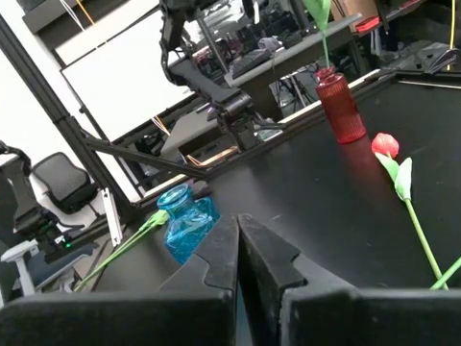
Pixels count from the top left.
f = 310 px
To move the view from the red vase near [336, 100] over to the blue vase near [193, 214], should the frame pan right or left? left
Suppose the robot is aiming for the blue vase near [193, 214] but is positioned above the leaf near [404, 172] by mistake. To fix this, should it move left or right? left
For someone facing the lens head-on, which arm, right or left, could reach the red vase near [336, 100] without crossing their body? left
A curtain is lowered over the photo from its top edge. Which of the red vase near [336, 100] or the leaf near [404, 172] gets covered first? the red vase
